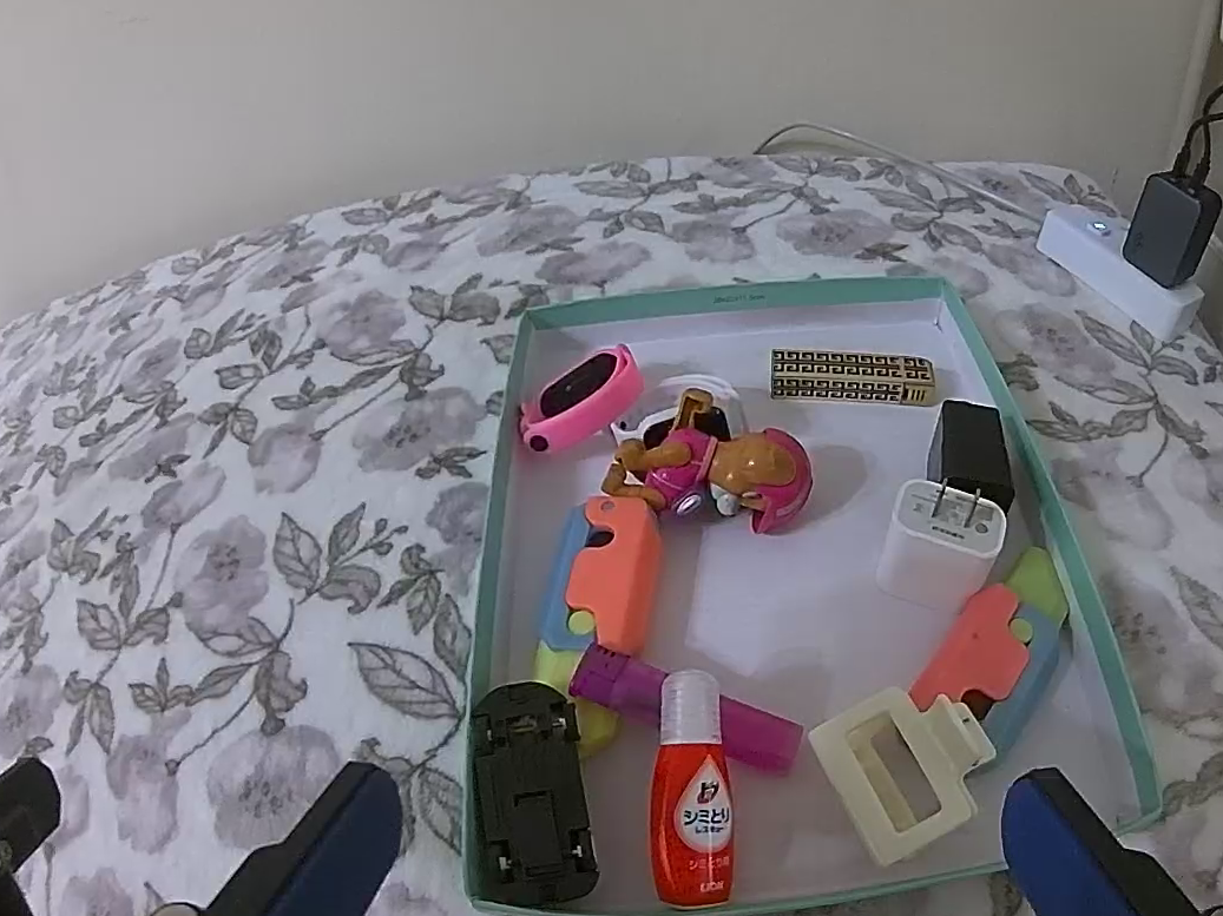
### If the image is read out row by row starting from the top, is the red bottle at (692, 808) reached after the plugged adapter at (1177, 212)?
yes

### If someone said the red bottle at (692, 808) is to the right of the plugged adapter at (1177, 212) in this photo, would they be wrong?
yes

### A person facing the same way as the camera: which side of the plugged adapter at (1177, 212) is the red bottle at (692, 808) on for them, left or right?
left

